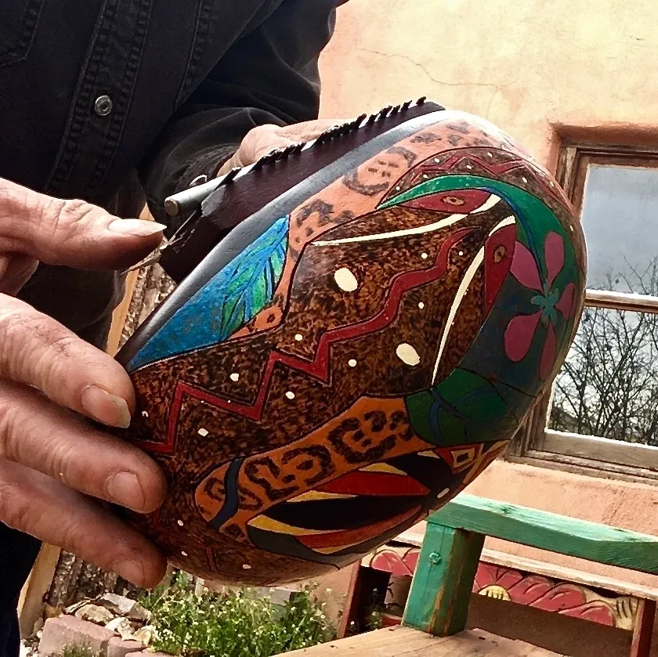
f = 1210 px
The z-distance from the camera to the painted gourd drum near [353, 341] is 40.9 cm.
